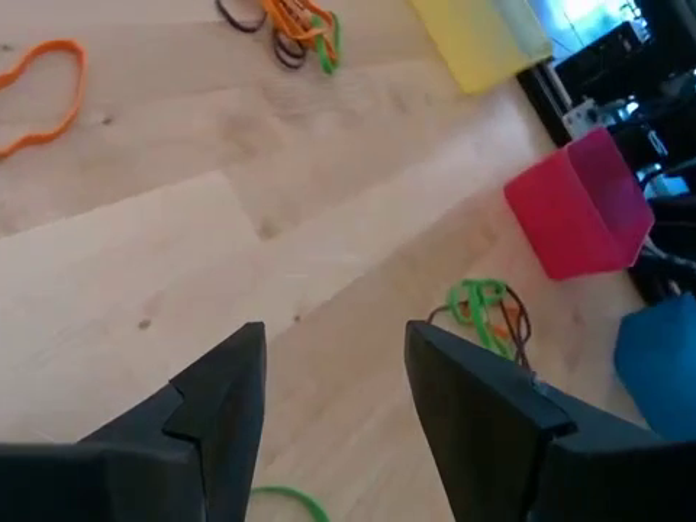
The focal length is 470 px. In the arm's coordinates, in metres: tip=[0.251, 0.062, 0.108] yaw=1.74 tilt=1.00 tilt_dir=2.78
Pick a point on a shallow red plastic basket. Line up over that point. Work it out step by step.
Shallow red plastic basket: at (577, 202)
Where the gripper would land: (139, 413)
Offset right in the picture: about 0.350 m
Offset up in the picture: about 0.209 m
Picture right, in the arm's axes = (cos(yaw), sin(yaw)) = (cos(1.74), sin(1.74)) = (-0.168, 0.986)
Picture up, in the arm's axes = (-sin(yaw), cos(yaw)) = (-0.986, -0.168)
Move = offset right * picture right + offset up * picture up = 0.350 * (-0.168, 0.986) + 0.209 * (-0.986, -0.168) = (-0.265, 0.310) m
Target = tip + move = (0.251, 0.062) + (-0.265, 0.310) = (-0.014, 0.372) m
Length of the move = sqrt((-0.265)^2 + 0.310^2) = 0.408 m
Already lined up (within 0.02 m)? 0.408 >= 0.02, so no
